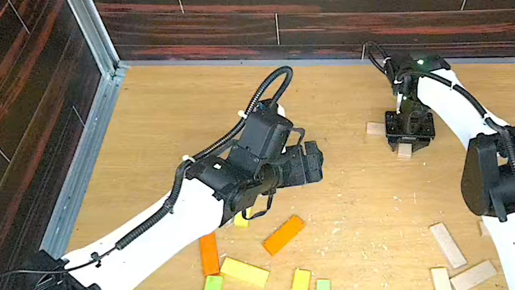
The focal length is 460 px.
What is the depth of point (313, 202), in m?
0.976
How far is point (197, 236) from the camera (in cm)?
55.2
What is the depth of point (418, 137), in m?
0.953
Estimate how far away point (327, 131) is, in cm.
107.3
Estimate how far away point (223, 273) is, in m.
0.872
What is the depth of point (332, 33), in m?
1.167
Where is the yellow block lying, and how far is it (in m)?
(240, 270), 0.874 m
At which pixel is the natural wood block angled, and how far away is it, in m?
(463, 279), 0.859 m
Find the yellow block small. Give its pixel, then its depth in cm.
(300, 285), 84.8 cm
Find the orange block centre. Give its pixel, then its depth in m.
(282, 232), 0.924 m
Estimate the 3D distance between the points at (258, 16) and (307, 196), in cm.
45.3
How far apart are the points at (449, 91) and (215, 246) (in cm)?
53.8
